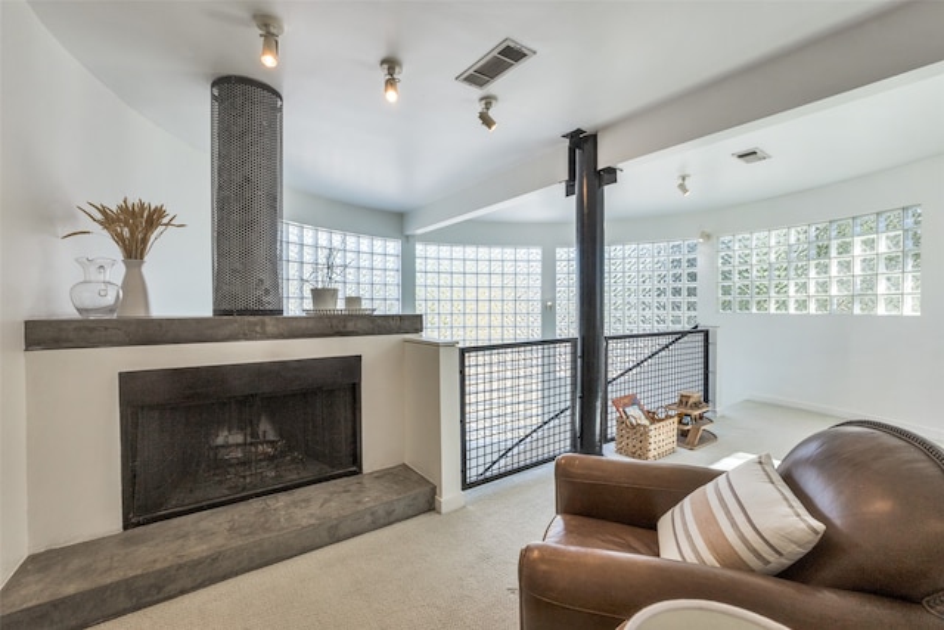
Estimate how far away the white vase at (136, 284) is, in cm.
197.1
